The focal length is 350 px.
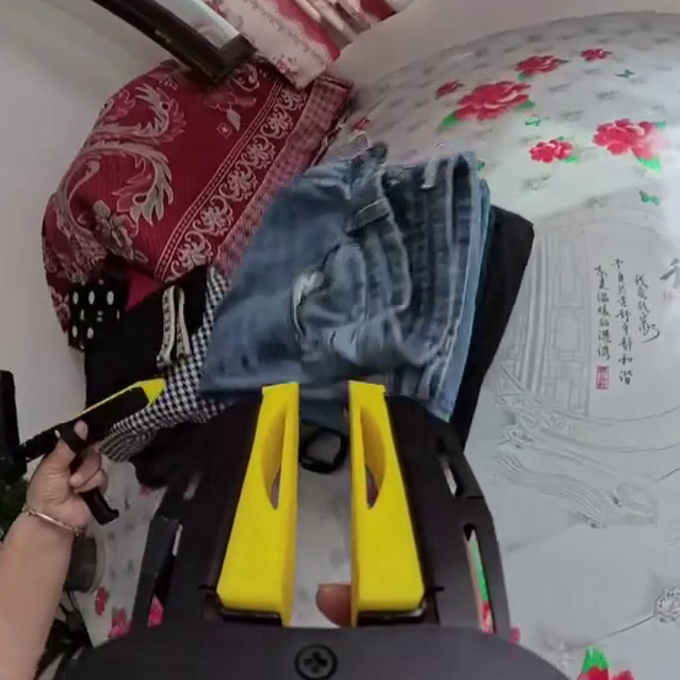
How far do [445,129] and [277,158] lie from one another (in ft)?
2.259

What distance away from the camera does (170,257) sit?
3.399ft

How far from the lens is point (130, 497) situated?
0.969 metres

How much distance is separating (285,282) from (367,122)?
47.13 inches

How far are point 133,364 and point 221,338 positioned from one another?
261 millimetres

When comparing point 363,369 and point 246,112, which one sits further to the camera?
point 246,112

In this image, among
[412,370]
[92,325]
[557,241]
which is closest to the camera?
[412,370]

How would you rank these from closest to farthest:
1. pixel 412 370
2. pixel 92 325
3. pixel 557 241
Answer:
pixel 412 370
pixel 557 241
pixel 92 325

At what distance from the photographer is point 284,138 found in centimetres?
137.4

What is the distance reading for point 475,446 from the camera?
0.468 meters

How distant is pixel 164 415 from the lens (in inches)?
22.85

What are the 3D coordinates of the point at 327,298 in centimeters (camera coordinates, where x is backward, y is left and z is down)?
(-47.1, 1.6, -5.7)

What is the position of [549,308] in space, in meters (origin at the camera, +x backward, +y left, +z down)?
(-0.513, -0.338, -0.062)

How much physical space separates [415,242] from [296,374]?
23.4 cm

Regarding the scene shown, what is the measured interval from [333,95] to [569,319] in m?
1.551

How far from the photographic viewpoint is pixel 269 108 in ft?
4.422

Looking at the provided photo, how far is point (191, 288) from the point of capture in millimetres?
702

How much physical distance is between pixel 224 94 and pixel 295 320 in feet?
4.393

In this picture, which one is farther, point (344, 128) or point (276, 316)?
point (344, 128)

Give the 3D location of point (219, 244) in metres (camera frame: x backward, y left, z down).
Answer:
(-1.138, 0.405, -0.340)

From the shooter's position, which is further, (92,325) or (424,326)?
(92,325)

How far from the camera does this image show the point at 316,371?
449 millimetres

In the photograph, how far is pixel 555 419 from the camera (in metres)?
0.420
